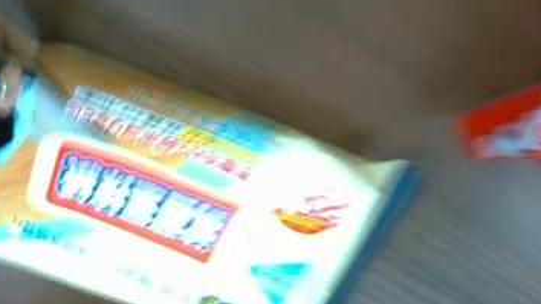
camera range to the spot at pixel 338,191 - 25 centimeters
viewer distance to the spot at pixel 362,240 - 27 centimeters
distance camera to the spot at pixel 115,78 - 24 centimeters
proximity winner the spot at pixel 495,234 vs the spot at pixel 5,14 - the spot at pixel 5,14
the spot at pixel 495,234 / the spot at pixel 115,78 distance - 22 centimeters
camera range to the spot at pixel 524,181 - 27 centimeters
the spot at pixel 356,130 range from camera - 26 centimeters
